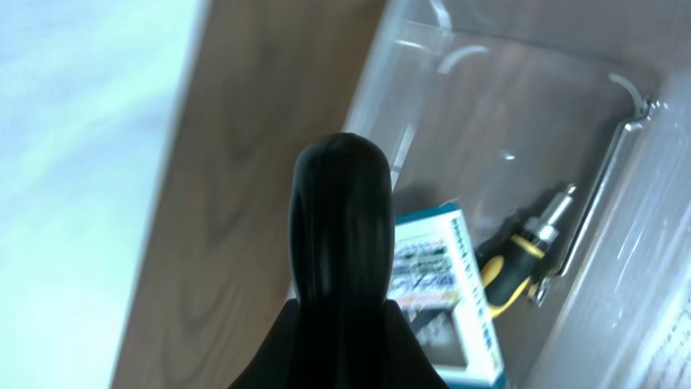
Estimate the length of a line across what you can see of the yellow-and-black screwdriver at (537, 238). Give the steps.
True span ≈ 9.9 cm
Opposite edges: (487, 298), (571, 199)
Span in the image = √((571 − 487)² + (298 − 199)²) = 130 px
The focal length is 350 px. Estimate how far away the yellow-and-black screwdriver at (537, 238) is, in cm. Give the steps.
Distance = focal length × true span / span in the image = 350 × 9.9 / 130 = 26.7 cm
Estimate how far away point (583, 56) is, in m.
0.27
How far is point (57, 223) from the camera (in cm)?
32.7
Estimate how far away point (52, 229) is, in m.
0.33
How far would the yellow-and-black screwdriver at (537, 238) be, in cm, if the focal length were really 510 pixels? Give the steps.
Distance = focal length × true span / span in the image = 510 × 9.9 / 130 = 38.8 cm
